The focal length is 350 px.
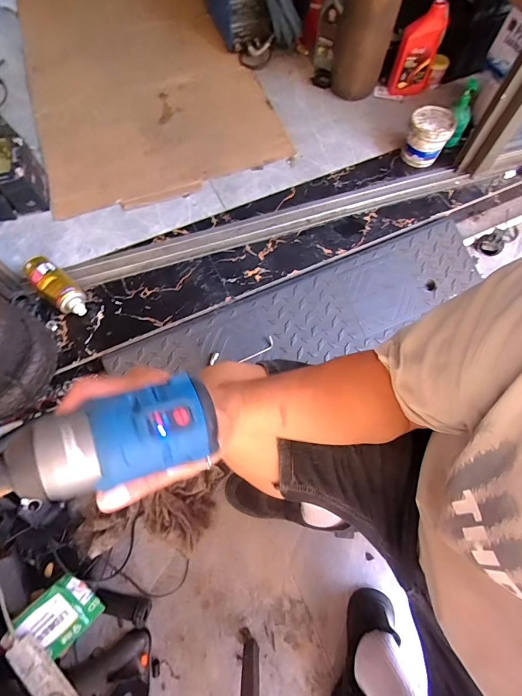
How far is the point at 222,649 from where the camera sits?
67.8 cm

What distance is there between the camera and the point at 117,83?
1135 millimetres

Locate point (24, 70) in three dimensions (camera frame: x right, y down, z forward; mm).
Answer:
(-830, -976, 1229)

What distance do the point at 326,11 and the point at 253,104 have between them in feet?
1.067

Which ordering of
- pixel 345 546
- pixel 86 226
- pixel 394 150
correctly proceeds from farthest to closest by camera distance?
pixel 394 150, pixel 86 226, pixel 345 546

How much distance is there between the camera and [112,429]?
0.192 meters

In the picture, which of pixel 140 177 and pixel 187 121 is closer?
pixel 140 177

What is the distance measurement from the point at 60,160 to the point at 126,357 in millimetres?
699

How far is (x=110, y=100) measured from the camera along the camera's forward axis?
1113 millimetres

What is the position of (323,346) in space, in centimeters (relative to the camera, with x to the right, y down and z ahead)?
(15.7, -0.3, 88.4)

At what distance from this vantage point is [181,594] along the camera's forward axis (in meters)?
0.709

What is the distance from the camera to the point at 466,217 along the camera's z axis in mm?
1083

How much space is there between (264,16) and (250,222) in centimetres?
73.1

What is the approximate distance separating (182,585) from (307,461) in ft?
1.677

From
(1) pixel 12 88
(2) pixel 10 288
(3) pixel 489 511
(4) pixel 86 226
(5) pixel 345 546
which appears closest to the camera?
(3) pixel 489 511

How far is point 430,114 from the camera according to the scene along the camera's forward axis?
99.4 centimetres

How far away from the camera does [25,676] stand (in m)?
0.613

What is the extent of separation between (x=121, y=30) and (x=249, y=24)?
0.479 m

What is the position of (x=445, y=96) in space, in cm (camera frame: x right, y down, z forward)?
(62.6, -85.6, 118.9)

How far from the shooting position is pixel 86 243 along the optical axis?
925 millimetres

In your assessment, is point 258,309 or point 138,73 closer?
point 258,309

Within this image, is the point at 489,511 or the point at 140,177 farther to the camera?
the point at 140,177

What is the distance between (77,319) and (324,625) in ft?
2.844
